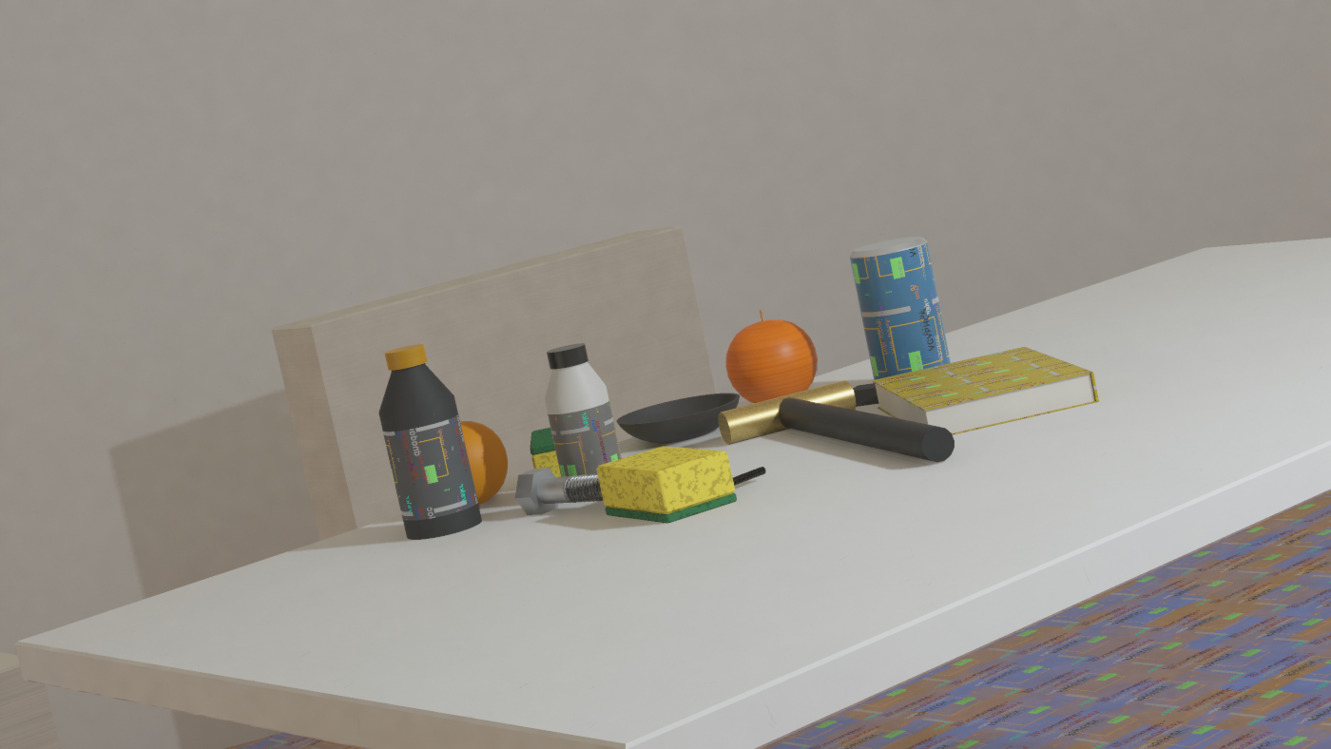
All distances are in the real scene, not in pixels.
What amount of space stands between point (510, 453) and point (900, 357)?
1.896 meters

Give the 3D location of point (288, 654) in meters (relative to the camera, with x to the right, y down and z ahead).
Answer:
(-0.234, 0.174, 1.474)

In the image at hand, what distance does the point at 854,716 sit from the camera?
389.7 cm

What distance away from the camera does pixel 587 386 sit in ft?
5.858

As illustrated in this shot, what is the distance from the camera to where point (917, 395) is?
1.804 meters

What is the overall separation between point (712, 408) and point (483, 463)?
26.3 cm

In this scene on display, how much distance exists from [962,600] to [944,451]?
0.389 meters

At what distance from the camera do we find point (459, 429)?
1777 millimetres

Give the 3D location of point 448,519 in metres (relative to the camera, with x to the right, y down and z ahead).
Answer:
(-0.161, 0.108, 1.765)

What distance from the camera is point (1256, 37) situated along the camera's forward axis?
16.549 ft

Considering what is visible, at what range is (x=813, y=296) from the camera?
4.808 m

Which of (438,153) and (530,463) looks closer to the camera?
(530,463)

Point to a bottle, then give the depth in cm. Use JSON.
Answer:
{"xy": [426, 449], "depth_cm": 175.7}

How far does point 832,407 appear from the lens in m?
1.821

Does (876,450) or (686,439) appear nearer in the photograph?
(876,450)

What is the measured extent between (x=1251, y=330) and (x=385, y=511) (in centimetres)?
197.7

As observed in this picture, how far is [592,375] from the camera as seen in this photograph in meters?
1.794

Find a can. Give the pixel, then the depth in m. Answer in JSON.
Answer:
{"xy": [899, 306], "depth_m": 1.966}

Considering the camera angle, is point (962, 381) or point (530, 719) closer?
point (530, 719)
